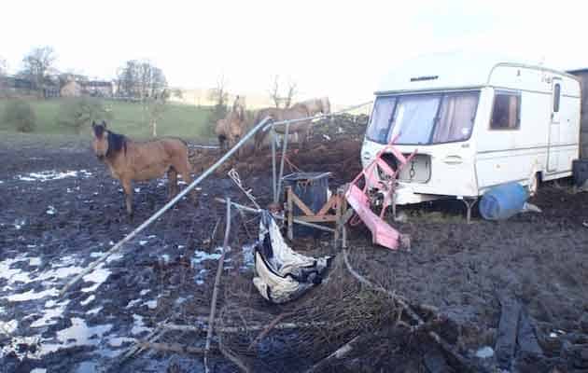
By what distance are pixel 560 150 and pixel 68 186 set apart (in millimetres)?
12179

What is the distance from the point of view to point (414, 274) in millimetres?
5336

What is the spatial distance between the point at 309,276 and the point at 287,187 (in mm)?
1951

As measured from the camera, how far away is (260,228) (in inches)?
207

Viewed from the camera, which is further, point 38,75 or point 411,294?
point 38,75

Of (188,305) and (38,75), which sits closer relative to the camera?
(188,305)

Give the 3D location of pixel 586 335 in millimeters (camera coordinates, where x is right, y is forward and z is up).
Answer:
(2628, 3891, -1337)

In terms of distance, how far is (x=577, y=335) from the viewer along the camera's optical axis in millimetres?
3844

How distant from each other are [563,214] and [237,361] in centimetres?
735

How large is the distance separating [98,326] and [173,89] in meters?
45.3

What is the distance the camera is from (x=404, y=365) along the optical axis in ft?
11.2

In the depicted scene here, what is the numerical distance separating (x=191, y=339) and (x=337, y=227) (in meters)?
2.99

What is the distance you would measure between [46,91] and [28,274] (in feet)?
156

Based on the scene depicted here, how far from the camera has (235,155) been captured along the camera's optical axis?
50.3 feet

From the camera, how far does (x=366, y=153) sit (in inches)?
329

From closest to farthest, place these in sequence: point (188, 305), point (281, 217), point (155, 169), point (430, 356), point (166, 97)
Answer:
point (430, 356)
point (188, 305)
point (281, 217)
point (155, 169)
point (166, 97)

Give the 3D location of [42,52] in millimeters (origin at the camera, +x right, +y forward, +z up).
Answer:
(-28618, 49281, 15238)

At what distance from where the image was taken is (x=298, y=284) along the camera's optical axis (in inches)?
181

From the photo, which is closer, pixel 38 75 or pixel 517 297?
pixel 517 297

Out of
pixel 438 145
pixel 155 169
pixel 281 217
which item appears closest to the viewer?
pixel 281 217

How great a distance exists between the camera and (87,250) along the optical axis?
260 inches

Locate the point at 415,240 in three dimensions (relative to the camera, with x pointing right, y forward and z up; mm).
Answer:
(1891, 6727, -833)

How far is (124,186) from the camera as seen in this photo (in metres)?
8.48
